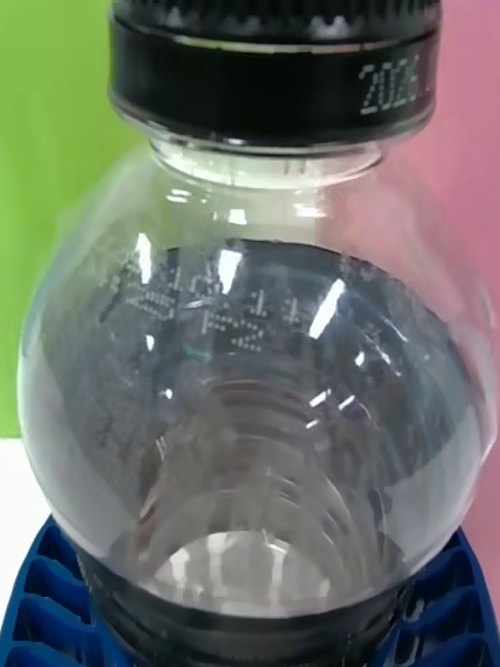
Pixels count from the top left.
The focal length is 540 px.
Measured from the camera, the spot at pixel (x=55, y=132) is 7.8 inches away.
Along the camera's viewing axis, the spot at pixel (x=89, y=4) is 7.3 inches out.
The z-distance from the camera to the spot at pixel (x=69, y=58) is 7.4 inches.
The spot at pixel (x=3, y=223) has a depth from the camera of 8.2 inches.
